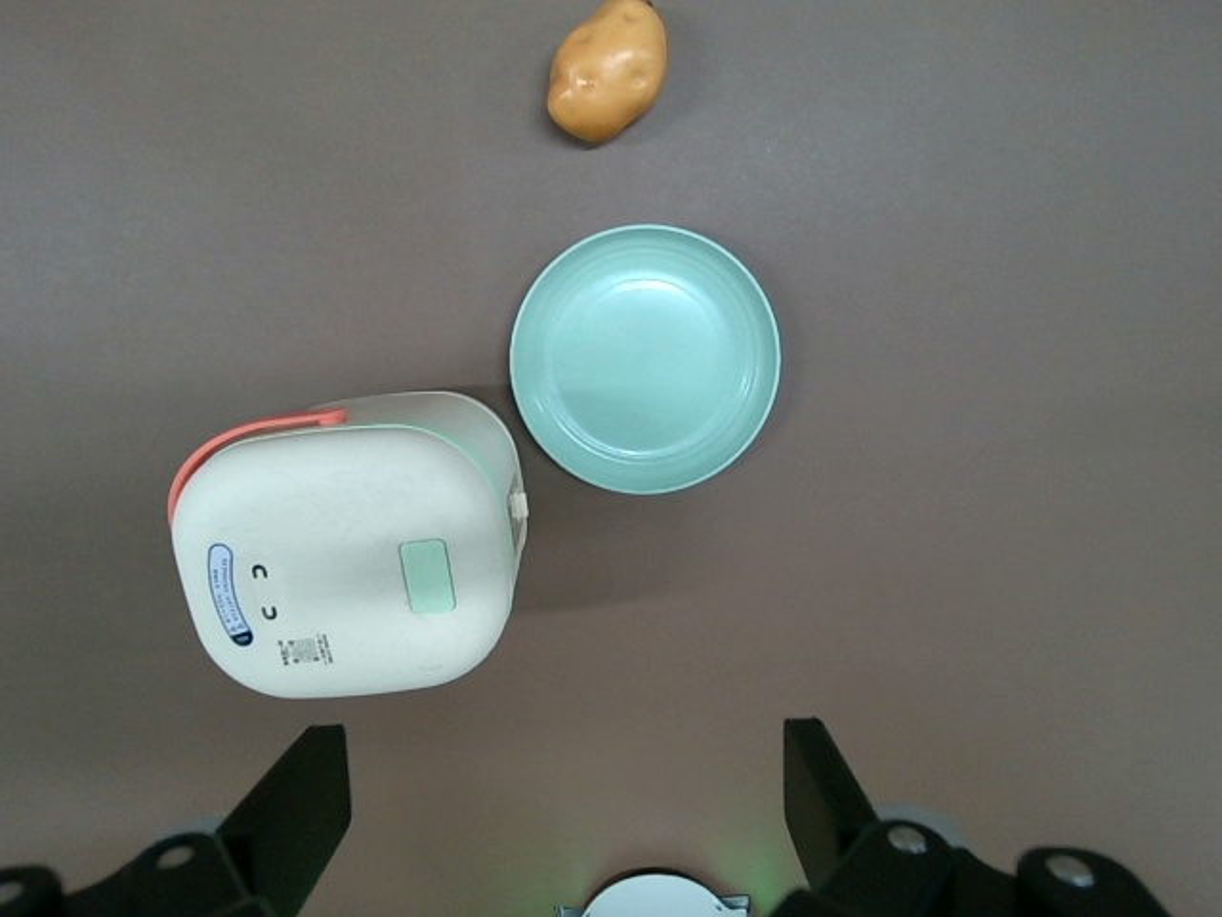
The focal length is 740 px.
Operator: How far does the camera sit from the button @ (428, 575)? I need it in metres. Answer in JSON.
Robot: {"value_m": 0.417}
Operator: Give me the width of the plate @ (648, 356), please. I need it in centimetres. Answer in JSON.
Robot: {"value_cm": 20.3}
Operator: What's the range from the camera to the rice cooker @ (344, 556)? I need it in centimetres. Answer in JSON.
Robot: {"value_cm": 41.2}
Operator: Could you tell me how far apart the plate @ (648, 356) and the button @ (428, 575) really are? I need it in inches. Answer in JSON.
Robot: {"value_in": 9.7}
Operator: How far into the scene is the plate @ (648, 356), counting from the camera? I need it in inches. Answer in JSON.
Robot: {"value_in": 22.3}
